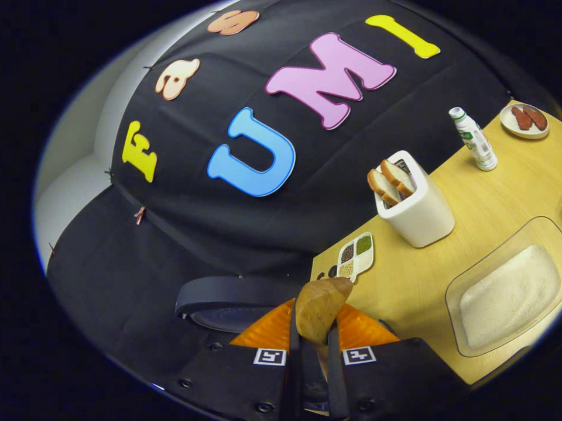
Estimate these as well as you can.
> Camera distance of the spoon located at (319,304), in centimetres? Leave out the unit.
9.4
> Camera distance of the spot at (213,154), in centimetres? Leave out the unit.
65.8
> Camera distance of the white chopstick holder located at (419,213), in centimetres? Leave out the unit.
28.3
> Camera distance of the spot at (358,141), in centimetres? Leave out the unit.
53.9
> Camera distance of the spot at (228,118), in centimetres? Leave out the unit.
58.2
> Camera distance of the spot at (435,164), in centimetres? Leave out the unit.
49.5
